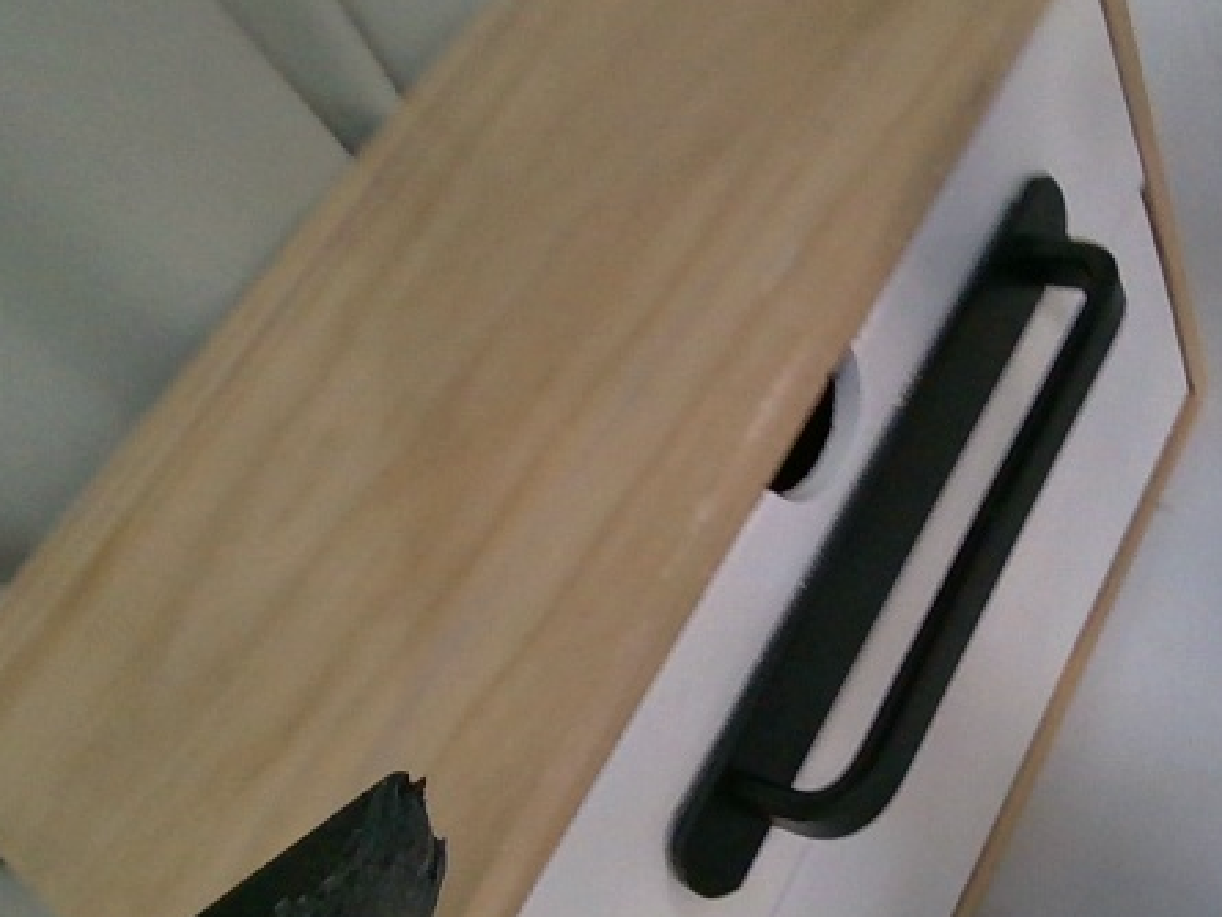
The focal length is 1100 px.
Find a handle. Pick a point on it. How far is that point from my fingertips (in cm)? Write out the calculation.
Where the fingertips would meet: at (865, 844), depth ≈ 10.2 cm
Handle: at (742, 797), depth ≈ 23.2 cm
Forward = object depth − fingertip depth = 23.2 − 10.2 = 13.0 cm
Right of the fingertips ≈ -1.4 cm
Down from the fingertips ≈ 1.8 cm
Distance = √(forward² + right² + down²) = √(13.0² + (-1.4)² + 1.8²) = 13.2 cm
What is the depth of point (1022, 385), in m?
0.290
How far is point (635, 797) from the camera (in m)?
0.218
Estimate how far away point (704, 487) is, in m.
0.219
